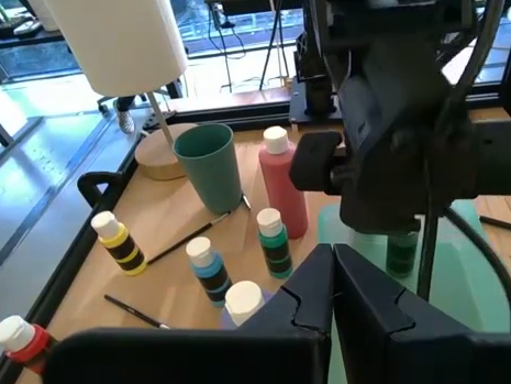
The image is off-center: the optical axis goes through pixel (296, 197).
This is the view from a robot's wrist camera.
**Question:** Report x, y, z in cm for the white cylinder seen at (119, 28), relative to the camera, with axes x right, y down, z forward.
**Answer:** (-23.7, -22.6, 47.1)

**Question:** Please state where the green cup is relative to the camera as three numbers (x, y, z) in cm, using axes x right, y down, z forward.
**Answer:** (-13.9, -7.7, 53.0)

